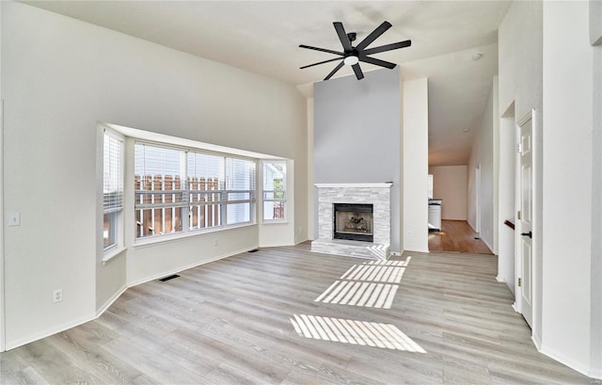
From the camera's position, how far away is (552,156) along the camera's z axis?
2127 millimetres

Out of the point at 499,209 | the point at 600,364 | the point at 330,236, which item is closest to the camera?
the point at 600,364

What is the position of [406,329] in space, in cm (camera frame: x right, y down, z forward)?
(100, 129, 249)

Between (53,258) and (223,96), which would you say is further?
(223,96)

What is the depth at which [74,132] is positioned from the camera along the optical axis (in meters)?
2.76

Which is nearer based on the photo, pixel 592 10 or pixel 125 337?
pixel 592 10

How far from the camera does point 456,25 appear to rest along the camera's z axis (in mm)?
3764

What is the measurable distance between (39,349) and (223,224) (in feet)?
10.7

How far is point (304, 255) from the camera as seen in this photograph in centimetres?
535

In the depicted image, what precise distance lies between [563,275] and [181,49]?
4991 mm

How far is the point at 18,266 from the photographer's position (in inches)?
94.0

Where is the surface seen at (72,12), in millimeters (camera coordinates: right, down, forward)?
(-2379, -1874, 2762)

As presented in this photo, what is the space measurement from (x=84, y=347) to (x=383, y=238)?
4.70 metres

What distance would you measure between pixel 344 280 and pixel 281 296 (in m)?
1.09

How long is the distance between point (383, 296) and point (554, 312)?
5.25 ft

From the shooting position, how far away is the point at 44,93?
8.38 ft

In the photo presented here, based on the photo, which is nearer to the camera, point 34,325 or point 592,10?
point 592,10

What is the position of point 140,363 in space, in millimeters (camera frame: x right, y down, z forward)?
(-1237, 1321, 2043)

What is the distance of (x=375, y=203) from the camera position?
541cm

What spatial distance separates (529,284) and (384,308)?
141cm

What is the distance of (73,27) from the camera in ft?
9.22

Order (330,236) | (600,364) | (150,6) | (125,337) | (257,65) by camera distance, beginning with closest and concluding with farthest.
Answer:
(600,364), (125,337), (150,6), (257,65), (330,236)

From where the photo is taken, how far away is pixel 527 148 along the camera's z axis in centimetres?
271
